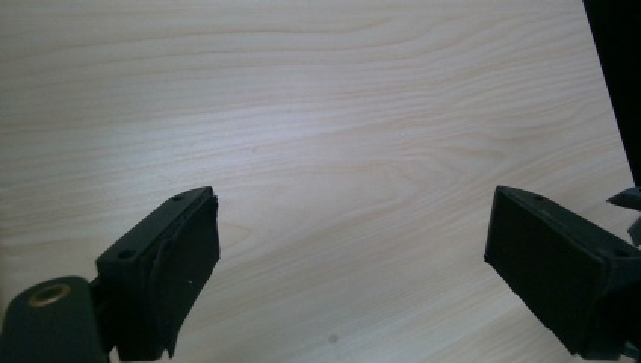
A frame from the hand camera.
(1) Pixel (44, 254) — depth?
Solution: 17.0 centimeters
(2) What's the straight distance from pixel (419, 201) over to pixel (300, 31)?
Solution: 15.9 centimeters
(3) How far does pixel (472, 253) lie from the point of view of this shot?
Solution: 27.5 centimeters
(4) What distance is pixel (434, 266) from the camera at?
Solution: 25.8 centimeters
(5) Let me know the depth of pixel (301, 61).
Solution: 23.7 centimeters
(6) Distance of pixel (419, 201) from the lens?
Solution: 26.0 centimeters
